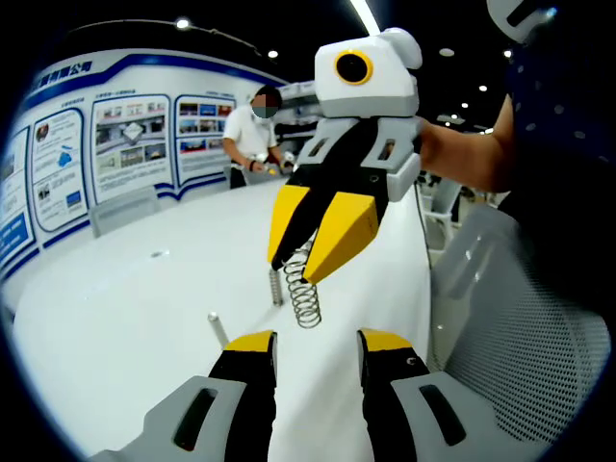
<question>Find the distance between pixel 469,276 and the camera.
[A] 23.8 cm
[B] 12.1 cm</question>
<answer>A</answer>
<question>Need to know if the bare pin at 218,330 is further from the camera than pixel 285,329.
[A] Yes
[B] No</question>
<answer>B</answer>
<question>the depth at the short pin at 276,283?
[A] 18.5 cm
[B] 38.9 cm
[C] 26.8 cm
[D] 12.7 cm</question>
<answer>C</answer>
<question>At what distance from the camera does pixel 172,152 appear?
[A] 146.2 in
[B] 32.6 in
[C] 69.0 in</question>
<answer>C</answer>
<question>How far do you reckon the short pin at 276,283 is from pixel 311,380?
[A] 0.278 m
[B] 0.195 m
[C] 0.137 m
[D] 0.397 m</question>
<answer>C</answer>
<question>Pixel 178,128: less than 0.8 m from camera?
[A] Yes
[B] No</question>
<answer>B</answer>
